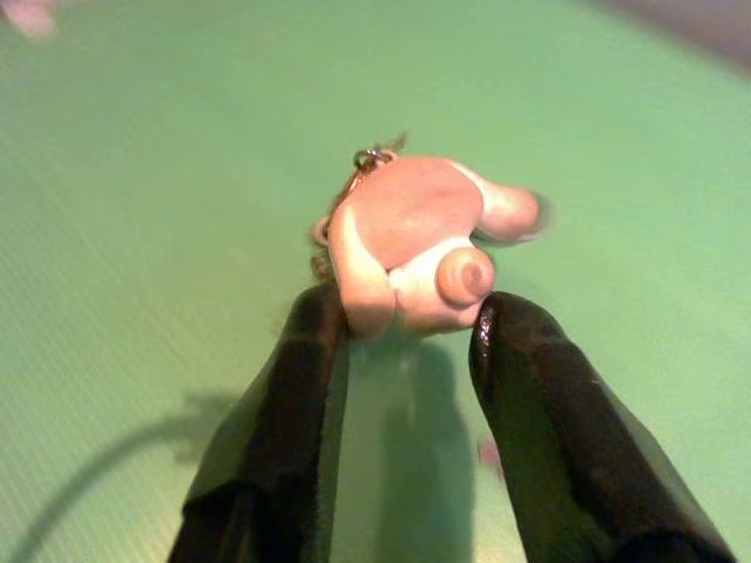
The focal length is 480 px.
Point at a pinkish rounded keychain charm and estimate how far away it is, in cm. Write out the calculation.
Location: (411, 241)
Edges: (345, 192), (488, 295)
Span in pixels = sqrt((488 - 345)**2 + (295 - 192)**2) = 176 px
True span ~ 3.8 cm
Distance = focal length * true span / span in pixels = 480 * 3.8 / 176 = 10.4 cm
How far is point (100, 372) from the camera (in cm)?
17.3
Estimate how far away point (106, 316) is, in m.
0.183
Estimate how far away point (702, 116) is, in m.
0.244
